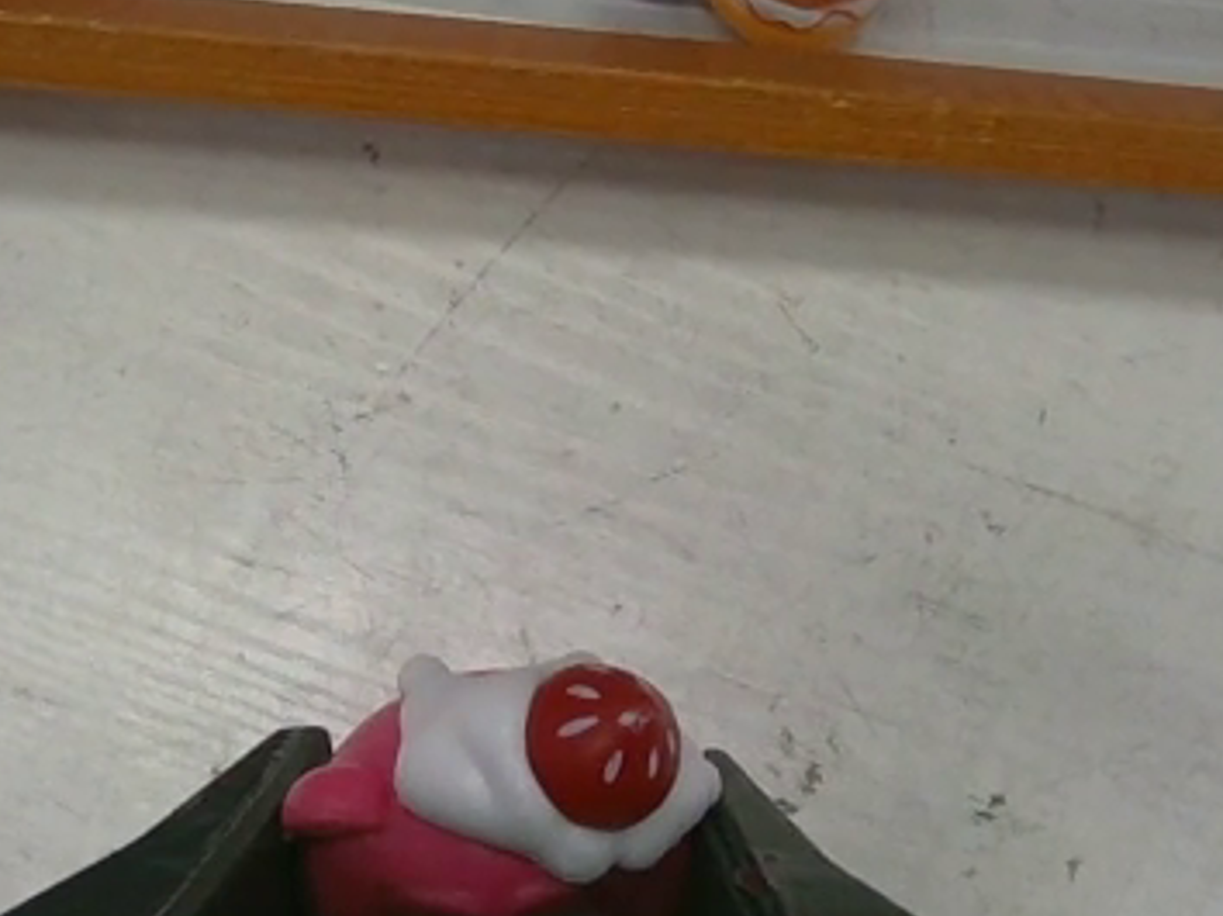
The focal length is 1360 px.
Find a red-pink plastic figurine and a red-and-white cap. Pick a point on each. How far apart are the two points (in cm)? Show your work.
Red-pink plastic figurine: pixel (495, 834), depth ≈ 11.4 cm
Red-and-white cap: pixel (564, 765), depth ≈ 11.1 cm
Difference across the image ≈ 0.8 cm
Depth difference = 11.4 - 11.1 = 0.3 cm
Straight-line distance = √(difference across the image² + depth difference²) = √(0.8² + 0.3²) = 0.9 cm
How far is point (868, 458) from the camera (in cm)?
18.0
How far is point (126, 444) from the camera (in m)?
0.18
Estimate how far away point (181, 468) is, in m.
0.17
